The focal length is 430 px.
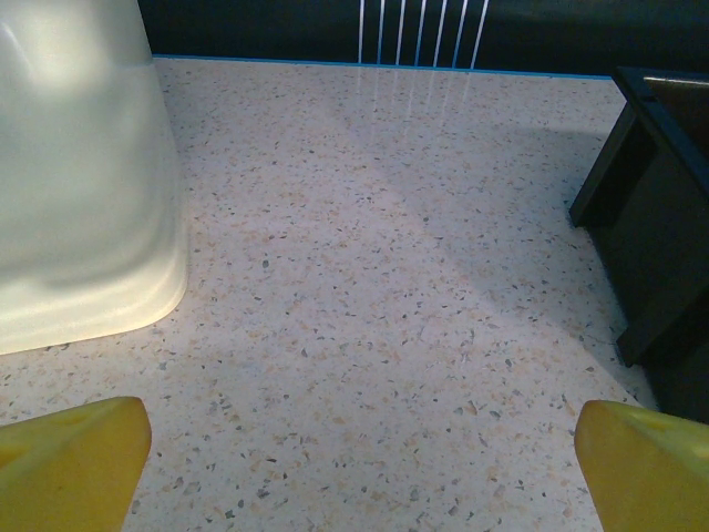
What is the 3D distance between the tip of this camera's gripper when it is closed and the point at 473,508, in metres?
0.09

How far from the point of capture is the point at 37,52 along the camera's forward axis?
0.11 metres

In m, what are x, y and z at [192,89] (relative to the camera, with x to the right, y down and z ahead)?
(-0.132, -0.144, 0.349)

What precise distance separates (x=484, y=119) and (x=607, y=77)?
158 mm

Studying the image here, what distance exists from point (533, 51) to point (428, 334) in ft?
1.14

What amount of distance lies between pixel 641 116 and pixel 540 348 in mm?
113

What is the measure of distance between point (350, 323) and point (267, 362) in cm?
4.2

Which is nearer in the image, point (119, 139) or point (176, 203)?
point (119, 139)

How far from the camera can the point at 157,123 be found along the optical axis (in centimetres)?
19.1

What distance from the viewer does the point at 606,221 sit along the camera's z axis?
9.02 inches

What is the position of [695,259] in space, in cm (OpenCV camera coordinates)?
(12.1, -0.2, 15.2)

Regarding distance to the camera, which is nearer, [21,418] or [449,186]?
[21,418]

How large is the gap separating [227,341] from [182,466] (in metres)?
0.05

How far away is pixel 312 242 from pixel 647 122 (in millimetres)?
166

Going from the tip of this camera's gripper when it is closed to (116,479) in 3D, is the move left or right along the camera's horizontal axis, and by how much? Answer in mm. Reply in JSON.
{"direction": "left", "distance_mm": 48}

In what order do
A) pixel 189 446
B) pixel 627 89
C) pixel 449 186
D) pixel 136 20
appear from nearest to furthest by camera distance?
1. pixel 189 446
2. pixel 136 20
3. pixel 627 89
4. pixel 449 186

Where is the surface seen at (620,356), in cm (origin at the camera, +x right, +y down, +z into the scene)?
(12.1, 4.1, 19.3)

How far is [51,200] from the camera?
13.6cm

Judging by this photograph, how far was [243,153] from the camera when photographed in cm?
29.0

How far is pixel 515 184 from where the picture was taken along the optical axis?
0.28 metres

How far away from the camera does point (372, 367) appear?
0.19 m

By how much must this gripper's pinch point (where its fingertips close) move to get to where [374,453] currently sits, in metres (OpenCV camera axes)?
(0.006, 0.037, 0.068)

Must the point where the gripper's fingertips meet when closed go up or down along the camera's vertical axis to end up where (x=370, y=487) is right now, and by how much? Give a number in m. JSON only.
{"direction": "down", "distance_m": 0.045}

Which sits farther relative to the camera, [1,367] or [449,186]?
[449,186]

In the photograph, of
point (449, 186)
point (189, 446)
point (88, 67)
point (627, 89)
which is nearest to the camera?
point (88, 67)

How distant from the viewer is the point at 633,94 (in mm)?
199

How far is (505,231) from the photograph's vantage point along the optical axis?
9.72 inches
